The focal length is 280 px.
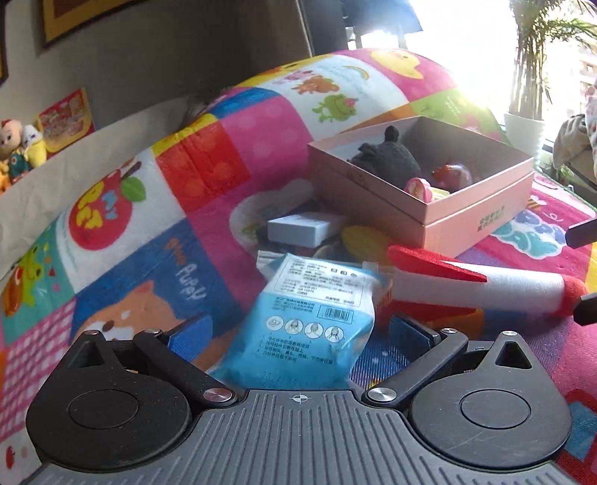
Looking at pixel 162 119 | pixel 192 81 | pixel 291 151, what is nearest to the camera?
pixel 291 151

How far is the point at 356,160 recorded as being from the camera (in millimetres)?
272

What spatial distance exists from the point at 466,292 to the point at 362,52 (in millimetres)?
531

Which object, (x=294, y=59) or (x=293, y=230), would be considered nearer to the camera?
(x=293, y=230)

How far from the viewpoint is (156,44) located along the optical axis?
80.1 centimetres

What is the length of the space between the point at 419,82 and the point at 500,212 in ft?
1.15

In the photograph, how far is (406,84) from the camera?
41.9 cm

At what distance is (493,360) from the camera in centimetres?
6.5

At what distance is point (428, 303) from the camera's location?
0.532 feet

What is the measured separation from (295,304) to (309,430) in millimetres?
96

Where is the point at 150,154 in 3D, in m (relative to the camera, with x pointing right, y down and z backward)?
(-0.206, -0.127, -0.333)

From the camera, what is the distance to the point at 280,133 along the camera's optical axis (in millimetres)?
358

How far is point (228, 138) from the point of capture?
1.120ft

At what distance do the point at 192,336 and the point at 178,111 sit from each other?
926mm

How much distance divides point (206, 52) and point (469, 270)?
4.008 feet

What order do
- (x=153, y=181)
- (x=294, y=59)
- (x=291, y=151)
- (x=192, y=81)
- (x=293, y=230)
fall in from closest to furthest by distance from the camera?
(x=293, y=230), (x=153, y=181), (x=291, y=151), (x=294, y=59), (x=192, y=81)

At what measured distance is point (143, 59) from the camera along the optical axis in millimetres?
809

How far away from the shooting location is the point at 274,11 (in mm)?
555

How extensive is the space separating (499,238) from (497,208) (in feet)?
0.11

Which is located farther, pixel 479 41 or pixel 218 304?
pixel 479 41

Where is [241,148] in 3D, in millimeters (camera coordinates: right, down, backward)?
(-76, -129, -347)

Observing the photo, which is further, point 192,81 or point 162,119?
point 192,81

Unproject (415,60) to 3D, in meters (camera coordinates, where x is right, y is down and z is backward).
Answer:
(0.247, -0.394, -0.456)
